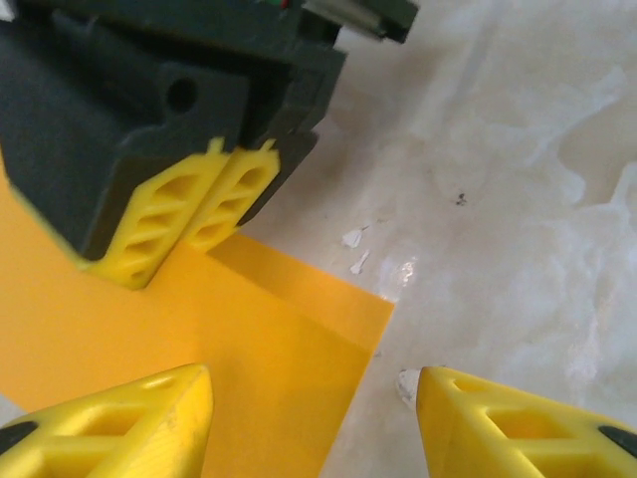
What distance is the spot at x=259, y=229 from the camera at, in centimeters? The spot at x=259, y=229 sits about 15.9 cm away.
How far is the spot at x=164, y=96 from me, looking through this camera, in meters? About 0.064 m.
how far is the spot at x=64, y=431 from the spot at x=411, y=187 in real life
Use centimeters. approx 13.2 cm
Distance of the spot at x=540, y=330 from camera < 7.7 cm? No
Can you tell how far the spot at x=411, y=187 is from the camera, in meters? 0.154 m.
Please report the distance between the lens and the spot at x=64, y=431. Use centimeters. I'd estimate 6.3 cm.
